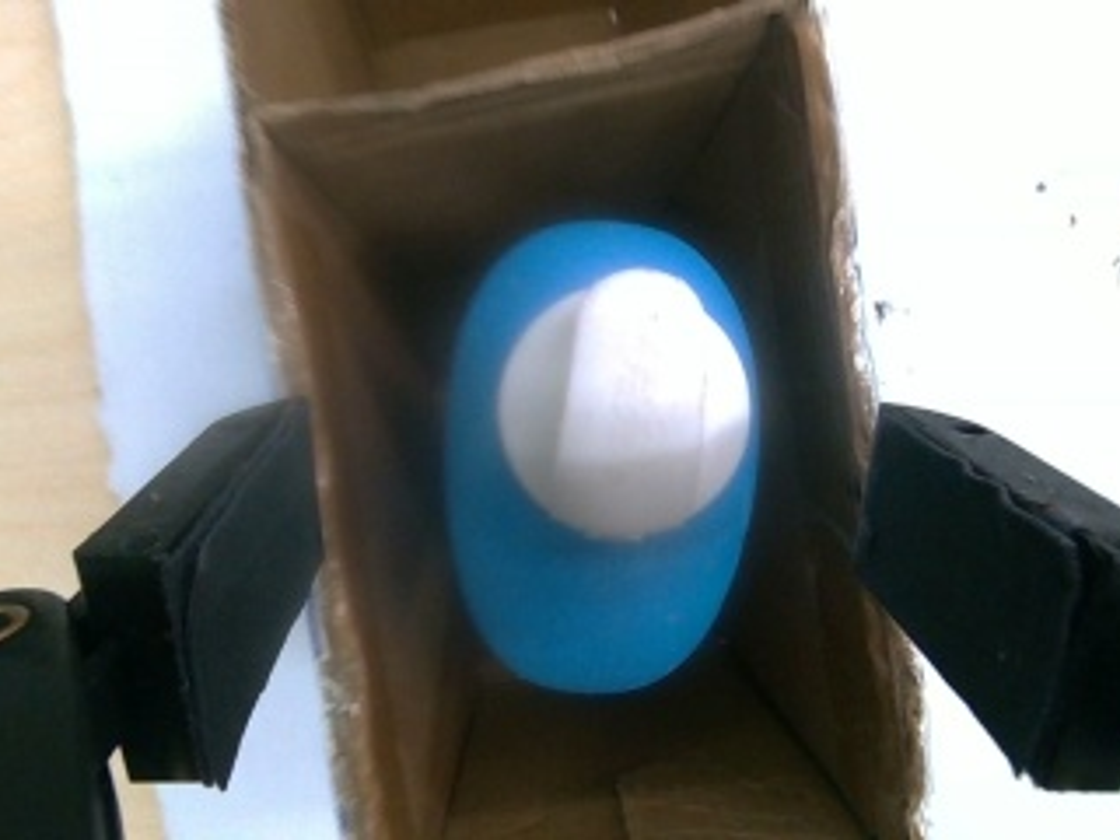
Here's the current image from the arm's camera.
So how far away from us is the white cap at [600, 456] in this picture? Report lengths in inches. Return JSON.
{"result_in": 3.7}
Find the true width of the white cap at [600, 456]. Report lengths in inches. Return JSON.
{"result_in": 1.2}
